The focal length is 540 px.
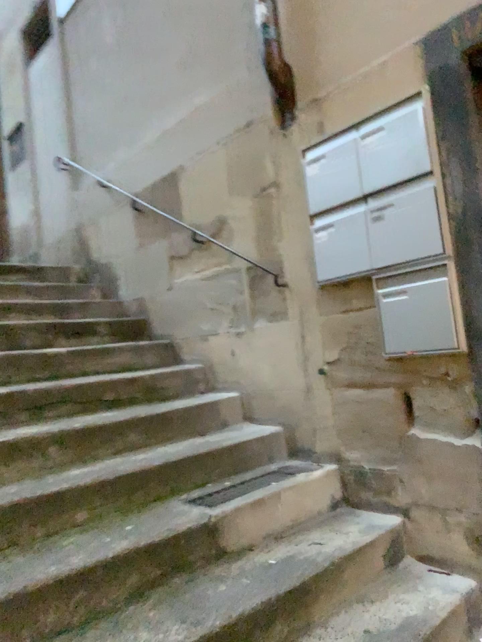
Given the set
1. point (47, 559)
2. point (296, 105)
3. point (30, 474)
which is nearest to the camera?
point (47, 559)

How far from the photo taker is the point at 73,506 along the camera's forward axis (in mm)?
1855

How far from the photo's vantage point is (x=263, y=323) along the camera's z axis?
2.72m

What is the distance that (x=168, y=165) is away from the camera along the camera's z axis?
11.3 feet

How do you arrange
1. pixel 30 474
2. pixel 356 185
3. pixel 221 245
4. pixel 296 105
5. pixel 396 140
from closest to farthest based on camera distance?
pixel 30 474, pixel 396 140, pixel 356 185, pixel 296 105, pixel 221 245

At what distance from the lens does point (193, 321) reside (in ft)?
10.6

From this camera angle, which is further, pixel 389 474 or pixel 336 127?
pixel 336 127

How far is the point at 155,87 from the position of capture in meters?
3.59

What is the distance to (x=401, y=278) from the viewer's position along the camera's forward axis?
2074mm

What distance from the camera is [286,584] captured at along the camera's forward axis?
5.34ft

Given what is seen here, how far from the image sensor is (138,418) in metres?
2.43

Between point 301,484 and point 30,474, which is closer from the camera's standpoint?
point 30,474

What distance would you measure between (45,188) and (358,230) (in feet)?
10.8

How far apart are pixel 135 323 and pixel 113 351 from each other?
46 cm

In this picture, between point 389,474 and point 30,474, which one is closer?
point 30,474

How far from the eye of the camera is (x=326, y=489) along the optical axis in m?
2.25

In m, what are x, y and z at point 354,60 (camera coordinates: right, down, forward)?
(0.48, -1.06, 2.25)

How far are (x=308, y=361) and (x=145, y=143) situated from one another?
2056 mm

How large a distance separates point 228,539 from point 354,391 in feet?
2.67

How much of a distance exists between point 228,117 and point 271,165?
16.7 inches

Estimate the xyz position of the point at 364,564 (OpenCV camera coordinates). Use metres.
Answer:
(0.44, 0.89, 1.90)

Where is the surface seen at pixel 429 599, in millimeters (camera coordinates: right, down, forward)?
(617, 931, 1751)

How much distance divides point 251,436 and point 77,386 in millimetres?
878
